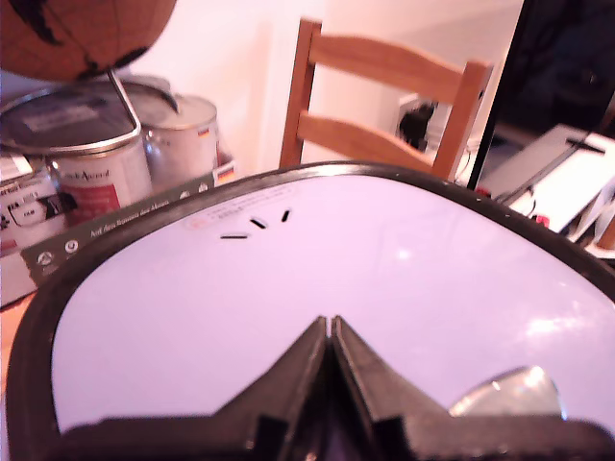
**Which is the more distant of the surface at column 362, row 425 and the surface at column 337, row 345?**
the surface at column 337, row 345

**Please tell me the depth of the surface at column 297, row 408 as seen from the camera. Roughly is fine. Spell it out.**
eight centimetres

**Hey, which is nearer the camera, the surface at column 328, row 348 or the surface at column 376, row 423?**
the surface at column 376, row 423

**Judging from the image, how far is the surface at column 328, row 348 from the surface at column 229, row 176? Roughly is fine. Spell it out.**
fifty centimetres

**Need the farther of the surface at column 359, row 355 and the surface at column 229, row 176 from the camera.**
the surface at column 229, row 176

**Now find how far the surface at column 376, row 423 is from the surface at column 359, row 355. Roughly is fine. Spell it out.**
three centimetres

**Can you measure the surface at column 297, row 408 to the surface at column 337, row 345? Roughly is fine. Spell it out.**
three centimetres

